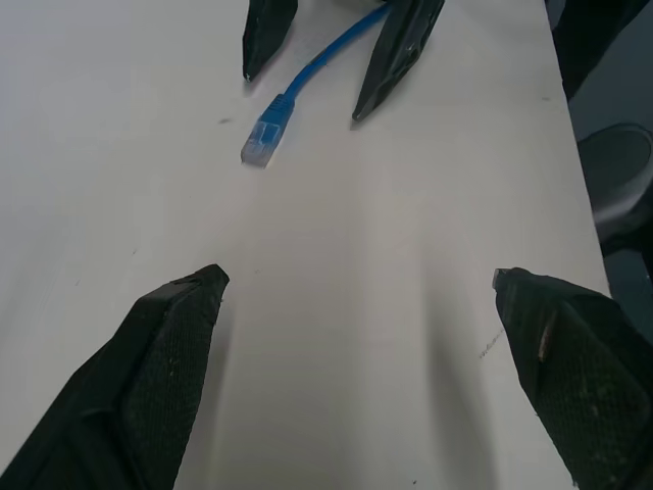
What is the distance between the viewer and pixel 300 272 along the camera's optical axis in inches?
5.95

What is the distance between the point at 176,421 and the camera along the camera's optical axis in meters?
0.07

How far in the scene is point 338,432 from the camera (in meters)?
0.12

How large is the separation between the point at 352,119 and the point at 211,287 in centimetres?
12.2

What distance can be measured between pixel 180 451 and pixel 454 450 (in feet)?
0.28

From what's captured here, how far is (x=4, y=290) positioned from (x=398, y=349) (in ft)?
0.48

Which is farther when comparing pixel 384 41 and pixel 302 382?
pixel 384 41

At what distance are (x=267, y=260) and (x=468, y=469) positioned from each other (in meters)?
0.10

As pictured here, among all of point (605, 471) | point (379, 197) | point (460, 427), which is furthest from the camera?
point (379, 197)

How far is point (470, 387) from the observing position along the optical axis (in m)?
0.13

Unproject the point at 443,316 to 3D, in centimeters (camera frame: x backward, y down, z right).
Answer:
(-14.3, 2.5, 4.1)

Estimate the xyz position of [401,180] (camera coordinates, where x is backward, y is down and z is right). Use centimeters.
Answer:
(-17.1, -2.8, 3.1)

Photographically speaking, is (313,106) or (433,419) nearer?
(433,419)

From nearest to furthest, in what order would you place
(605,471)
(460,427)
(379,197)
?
(605,471) < (460,427) < (379,197)

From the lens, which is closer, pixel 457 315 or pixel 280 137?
pixel 457 315

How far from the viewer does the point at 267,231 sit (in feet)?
0.53

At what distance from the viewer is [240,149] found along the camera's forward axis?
0.593 feet

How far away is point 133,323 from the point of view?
0.232 ft

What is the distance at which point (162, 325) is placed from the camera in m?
0.07

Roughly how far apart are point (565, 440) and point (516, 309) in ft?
0.09

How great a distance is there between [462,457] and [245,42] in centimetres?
18.9

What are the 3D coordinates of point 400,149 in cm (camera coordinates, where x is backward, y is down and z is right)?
(-17.8, -4.3, 3.2)

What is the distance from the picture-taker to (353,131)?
0.604ft
